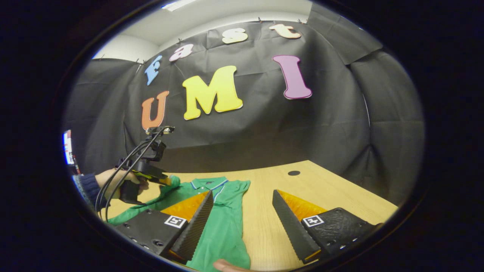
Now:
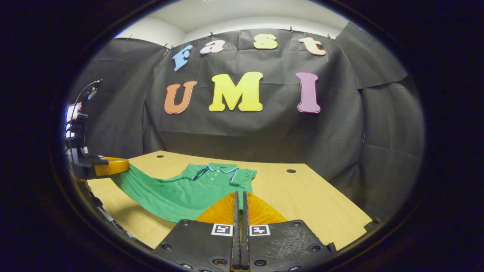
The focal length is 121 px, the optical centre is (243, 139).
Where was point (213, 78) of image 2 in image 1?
[184, 83]
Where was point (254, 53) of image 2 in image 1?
[224, 49]
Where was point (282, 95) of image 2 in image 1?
[263, 84]
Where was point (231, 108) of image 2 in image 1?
[207, 111]
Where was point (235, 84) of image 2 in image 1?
[207, 84]
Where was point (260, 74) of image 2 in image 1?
[233, 68]
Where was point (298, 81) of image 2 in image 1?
[278, 65]
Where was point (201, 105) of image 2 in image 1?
[176, 115]
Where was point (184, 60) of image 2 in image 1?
[155, 72]
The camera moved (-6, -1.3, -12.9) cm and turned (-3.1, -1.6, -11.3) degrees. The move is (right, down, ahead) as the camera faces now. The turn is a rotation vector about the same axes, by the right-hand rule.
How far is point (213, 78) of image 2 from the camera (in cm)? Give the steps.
Same point in image 1: (184, 83)
Lens distortion: too large to triangulate
Depth: about 76.8 cm
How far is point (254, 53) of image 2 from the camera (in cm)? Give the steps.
Same point in image 1: (224, 49)
Lens distortion: too large to triangulate
Depth: about 71.4 cm
